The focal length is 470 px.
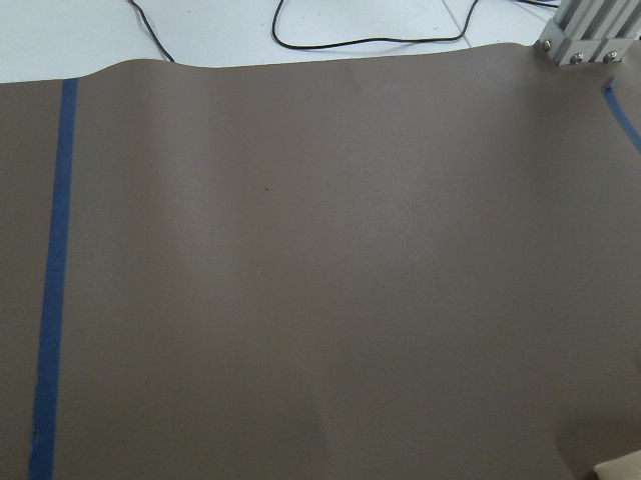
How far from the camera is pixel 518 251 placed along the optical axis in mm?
283

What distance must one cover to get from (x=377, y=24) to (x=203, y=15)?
0.688 ft

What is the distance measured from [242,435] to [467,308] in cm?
13.6

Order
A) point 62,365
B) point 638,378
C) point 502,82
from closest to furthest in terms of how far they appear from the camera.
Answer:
point 62,365, point 638,378, point 502,82

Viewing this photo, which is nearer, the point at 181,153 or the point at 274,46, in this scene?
the point at 181,153

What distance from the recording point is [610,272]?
281 millimetres

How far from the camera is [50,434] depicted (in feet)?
0.68

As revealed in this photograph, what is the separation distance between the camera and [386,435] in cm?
22.1

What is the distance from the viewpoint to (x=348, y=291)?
0.26 meters

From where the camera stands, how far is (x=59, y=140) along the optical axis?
0.972 ft

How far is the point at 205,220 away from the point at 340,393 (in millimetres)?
125

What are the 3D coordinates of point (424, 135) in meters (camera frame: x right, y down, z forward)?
(0.073, -0.076, 0.328)

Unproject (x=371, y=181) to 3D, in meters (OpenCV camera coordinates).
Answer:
(0.032, -0.040, 0.302)

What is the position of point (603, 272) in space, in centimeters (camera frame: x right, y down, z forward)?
(17.1, 1.8, 28.1)

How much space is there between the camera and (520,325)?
25.7 centimetres

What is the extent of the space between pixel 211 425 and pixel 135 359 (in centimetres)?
5.0

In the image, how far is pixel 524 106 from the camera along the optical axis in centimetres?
35.3

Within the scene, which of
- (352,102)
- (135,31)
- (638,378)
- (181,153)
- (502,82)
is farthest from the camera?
(135,31)

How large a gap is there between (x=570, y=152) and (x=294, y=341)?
24.1 centimetres

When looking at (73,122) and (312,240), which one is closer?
(312,240)

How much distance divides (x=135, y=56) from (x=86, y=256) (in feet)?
1.08

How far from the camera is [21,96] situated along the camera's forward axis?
0.31 metres
